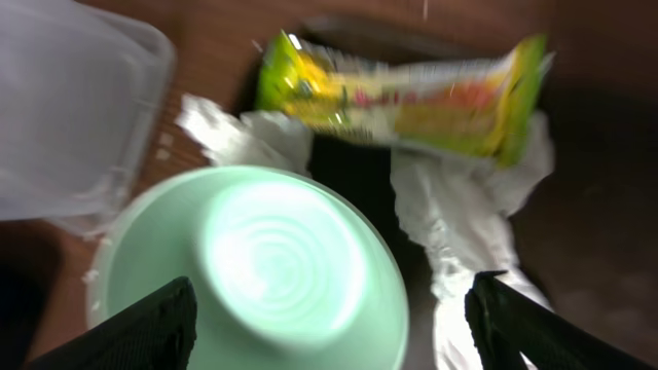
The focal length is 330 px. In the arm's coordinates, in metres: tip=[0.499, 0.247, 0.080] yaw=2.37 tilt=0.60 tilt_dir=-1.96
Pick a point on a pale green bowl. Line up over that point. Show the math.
Pale green bowl: pixel (280, 252)
Going straight down, the gripper lands at: (360, 273)
Offset right in the image ≈ -0.041 m
Offset up in the image ≈ 0.009 m
Image right, in the arm's axes = (cos(yaw), sin(yaw)) = (cos(2.37), sin(2.37)) = (-0.717, 0.697)
Image up, in the arm's axes = (-sin(yaw), cos(yaw)) = (-0.697, -0.717)
Move = offset right × image right + offset up × image up = -0.041 × (-0.717, 0.697) + 0.009 × (-0.697, -0.717) = (0.023, -0.035) m
Target = tip + move = (0.499, 0.247) + (0.023, -0.035) = (0.522, 0.212) m
Length of the move = √(0.023² + (-0.035)²) = 0.042 m
Lined up before moving (within 0.02 m)? 0.042 ≥ 0.02, so no
